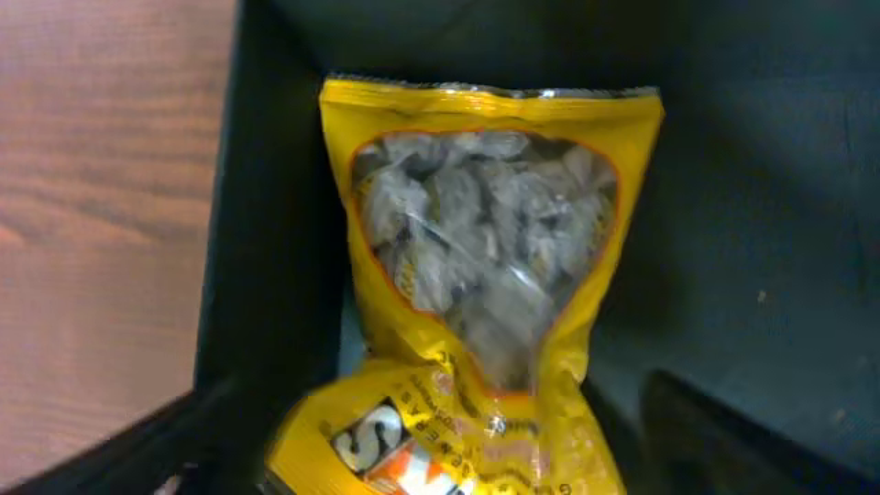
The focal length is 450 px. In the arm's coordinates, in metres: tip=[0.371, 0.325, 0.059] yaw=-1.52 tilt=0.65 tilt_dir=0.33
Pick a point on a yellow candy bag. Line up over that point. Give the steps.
Yellow candy bag: pixel (487, 173)
Spot straight below the gripper: (459, 389)
Gap right in the image ≈ 0.009 m
Gap up in the image ≈ 0.063 m
Image right, in the arm's axes = (cos(yaw), sin(yaw)) = (cos(-1.52), sin(-1.52)) = (0.051, -0.999)
Image up, in the arm's axes = (-sin(yaw), cos(yaw)) = (0.999, 0.051)
Move = gap right × image right + gap up × image up = 0.009 × (0.051, -0.999) + 0.063 × (0.999, 0.051) = (0.063, -0.006) m
Target = tip + move = (0.371, 0.325) + (0.063, -0.006) = (0.434, 0.319) m
Length of the move = √(0.063² + (-0.006)²) = 0.063 m
Lined up before the move (within 0.02 m)? 0.063 ≥ 0.02, so no
